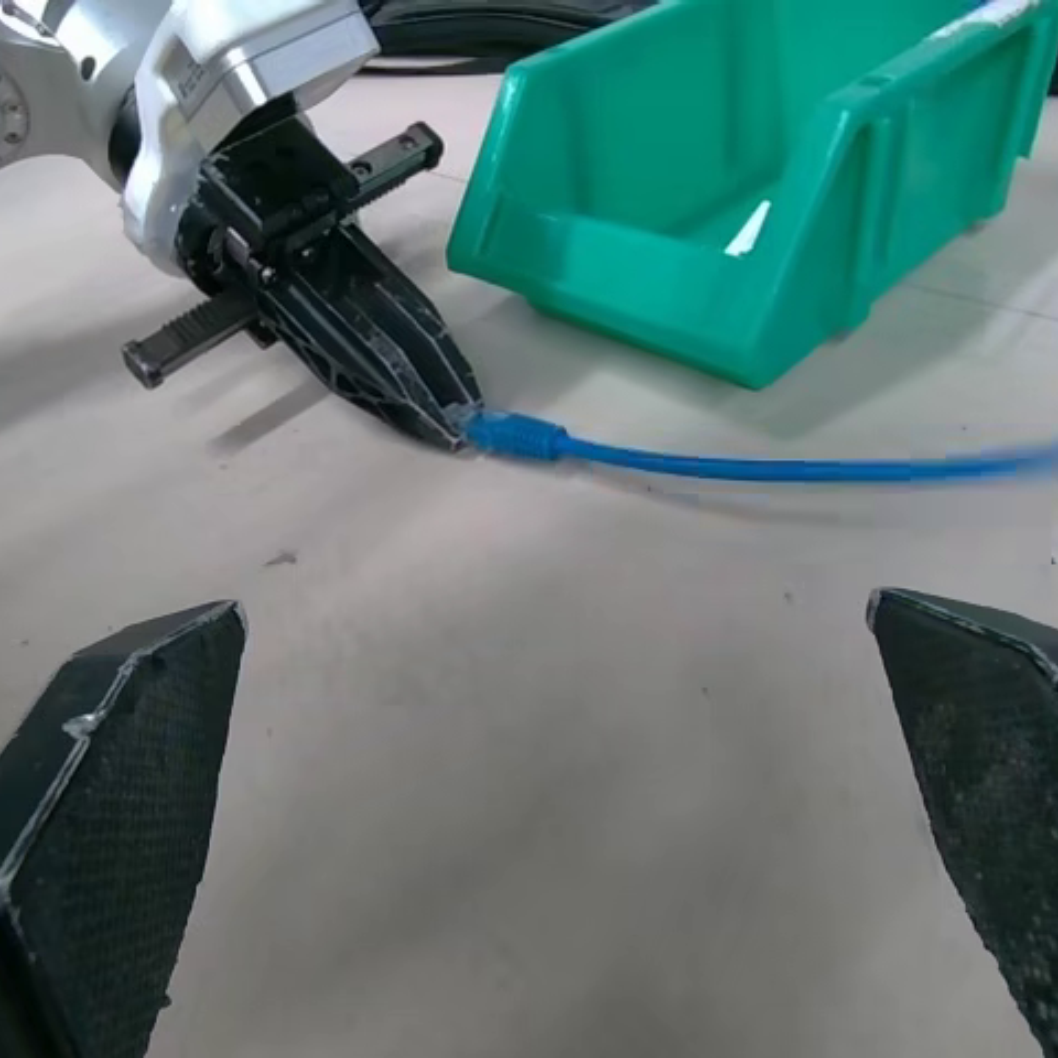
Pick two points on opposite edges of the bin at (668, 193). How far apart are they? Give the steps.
Actual size ≈ 16.0 cm
Endpoints: (466, 193), (1006, 193)
Size in pixels = 1006 - 466 = 540 px
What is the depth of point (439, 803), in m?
0.151
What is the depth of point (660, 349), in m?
0.231
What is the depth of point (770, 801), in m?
0.137
